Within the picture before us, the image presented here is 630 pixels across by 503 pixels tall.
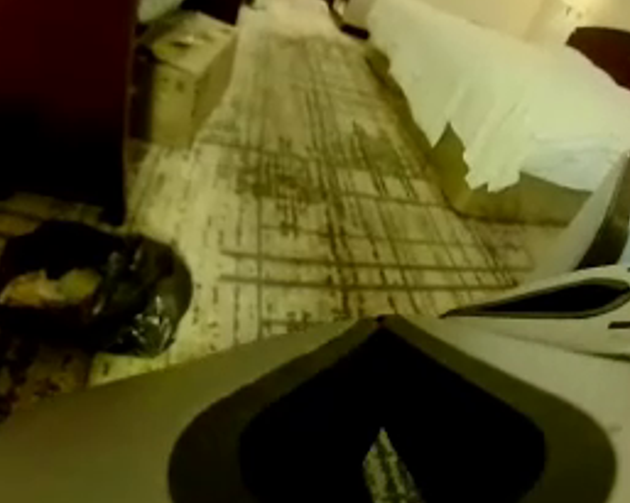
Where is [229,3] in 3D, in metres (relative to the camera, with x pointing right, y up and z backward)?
(-0.546, 1.365, -1.795)

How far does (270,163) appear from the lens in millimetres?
1395

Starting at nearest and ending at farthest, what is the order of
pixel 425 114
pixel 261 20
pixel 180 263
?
pixel 180 263, pixel 425 114, pixel 261 20

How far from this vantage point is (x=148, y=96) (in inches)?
43.85

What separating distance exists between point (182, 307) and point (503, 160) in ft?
3.74

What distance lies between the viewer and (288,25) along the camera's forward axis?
8.937ft

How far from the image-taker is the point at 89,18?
0.60 metres

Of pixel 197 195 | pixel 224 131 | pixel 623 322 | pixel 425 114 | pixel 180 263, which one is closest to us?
pixel 623 322

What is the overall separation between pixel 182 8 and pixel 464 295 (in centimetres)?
162.6

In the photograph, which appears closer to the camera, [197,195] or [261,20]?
[197,195]

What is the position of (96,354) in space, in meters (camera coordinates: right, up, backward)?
(-0.455, -0.236, -0.780)

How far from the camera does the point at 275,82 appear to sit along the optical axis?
74.53 inches

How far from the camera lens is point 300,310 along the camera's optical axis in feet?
3.33

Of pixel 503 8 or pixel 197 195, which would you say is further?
pixel 503 8

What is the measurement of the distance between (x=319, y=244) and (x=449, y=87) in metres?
0.94

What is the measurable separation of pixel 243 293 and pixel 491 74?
4.074 ft

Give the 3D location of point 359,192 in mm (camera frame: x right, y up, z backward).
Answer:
(169, 225, -1436)

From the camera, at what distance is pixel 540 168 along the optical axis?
1244 millimetres

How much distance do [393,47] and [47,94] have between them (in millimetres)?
1910

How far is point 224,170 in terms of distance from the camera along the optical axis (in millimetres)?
1292

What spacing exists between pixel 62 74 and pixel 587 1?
4108 millimetres

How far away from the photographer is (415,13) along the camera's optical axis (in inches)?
71.32

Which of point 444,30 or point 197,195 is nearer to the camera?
point 197,195
